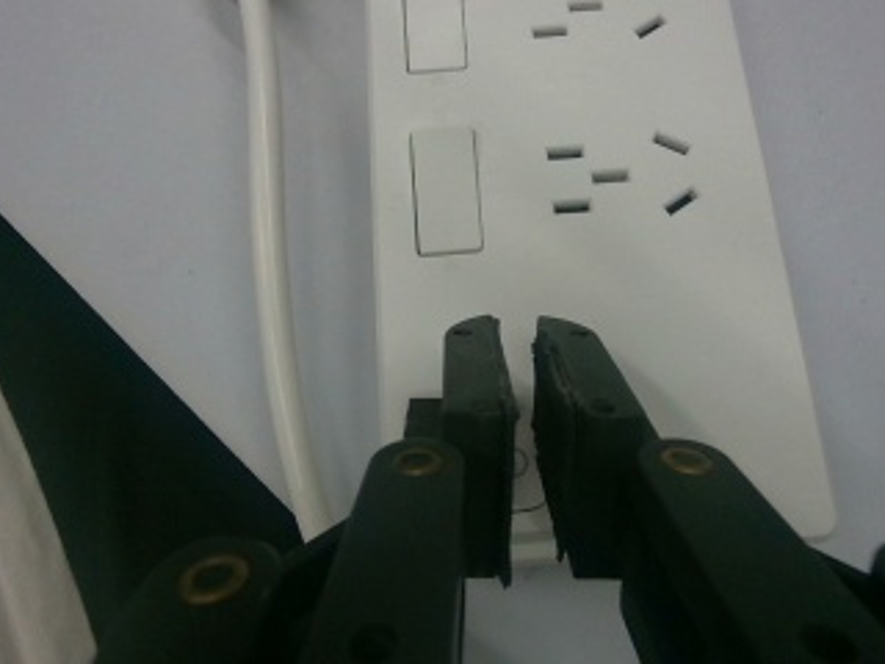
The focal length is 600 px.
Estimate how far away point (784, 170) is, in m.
0.157
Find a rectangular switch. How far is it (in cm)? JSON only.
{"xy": [446, 192], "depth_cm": 13.0}
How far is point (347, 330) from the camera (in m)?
0.149
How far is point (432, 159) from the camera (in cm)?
13.2
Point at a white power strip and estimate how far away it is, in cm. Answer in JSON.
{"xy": [584, 208], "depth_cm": 12.9}
